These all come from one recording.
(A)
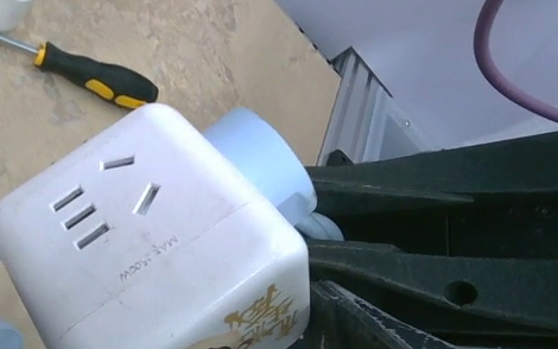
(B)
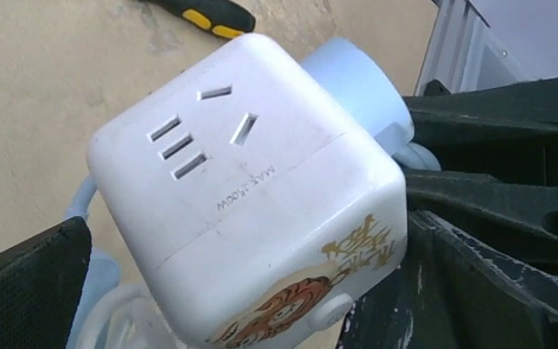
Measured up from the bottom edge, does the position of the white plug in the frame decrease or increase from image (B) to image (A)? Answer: Decrease
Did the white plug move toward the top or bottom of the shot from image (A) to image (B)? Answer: Top
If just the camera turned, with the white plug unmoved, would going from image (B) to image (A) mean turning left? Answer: No
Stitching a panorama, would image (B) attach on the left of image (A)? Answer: Yes
